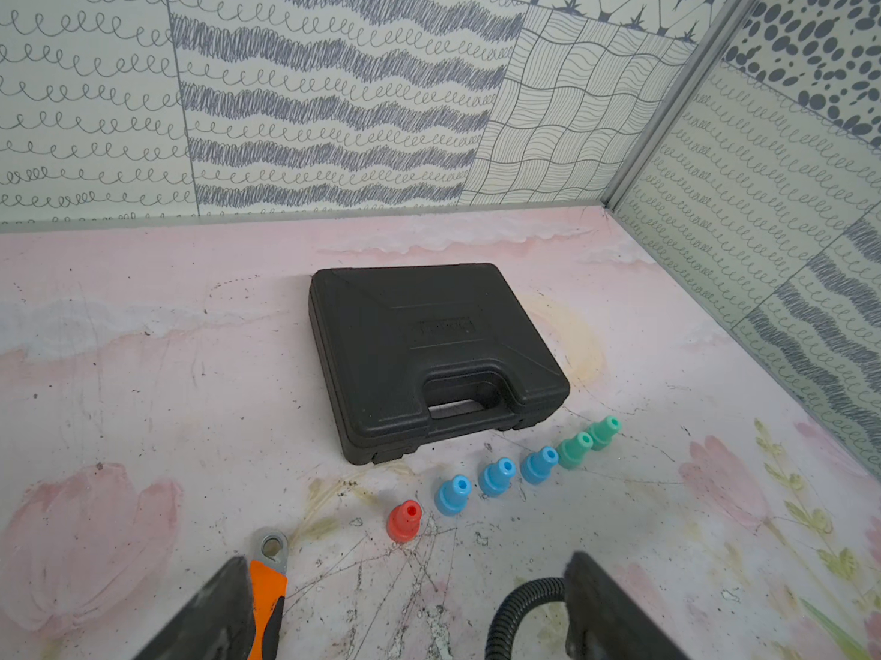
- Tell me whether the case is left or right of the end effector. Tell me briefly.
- Going by the photo, right.
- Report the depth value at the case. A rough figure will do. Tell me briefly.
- Estimated at 40 centimetres.
